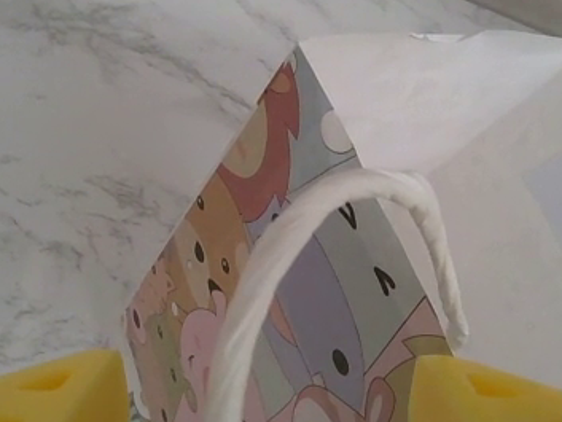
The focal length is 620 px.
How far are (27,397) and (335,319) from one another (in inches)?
3.33

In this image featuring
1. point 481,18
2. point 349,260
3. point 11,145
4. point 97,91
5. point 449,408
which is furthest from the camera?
point 481,18

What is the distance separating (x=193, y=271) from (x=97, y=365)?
0.132 metres

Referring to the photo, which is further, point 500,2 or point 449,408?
point 500,2

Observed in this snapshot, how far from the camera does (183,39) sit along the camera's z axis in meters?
0.479

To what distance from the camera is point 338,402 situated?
0.499 ft

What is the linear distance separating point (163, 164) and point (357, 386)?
0.303m

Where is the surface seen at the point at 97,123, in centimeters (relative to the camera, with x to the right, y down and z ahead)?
(-12.4, -5.9, 41.4)

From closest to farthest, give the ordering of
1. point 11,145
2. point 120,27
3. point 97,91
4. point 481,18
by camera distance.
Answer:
point 11,145 < point 97,91 < point 120,27 < point 481,18

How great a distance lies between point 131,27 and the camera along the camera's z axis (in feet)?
1.517

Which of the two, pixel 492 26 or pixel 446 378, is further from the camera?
pixel 492 26

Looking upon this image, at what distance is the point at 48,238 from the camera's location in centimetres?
36.5

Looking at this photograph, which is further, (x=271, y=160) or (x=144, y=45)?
(x=144, y=45)

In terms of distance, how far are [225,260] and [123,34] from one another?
0.319 m

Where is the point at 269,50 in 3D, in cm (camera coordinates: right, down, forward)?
(-0.9, -13.4, 51.4)

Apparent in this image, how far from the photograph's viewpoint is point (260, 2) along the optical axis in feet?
1.755

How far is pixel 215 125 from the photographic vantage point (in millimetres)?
455

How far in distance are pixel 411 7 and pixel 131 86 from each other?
329mm

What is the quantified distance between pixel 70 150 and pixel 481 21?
481 millimetres

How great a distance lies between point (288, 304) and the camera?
0.165 m

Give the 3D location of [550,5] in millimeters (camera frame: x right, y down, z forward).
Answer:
(313, -239, 720)

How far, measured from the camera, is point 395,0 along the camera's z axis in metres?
0.622

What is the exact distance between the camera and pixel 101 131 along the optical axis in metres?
0.412
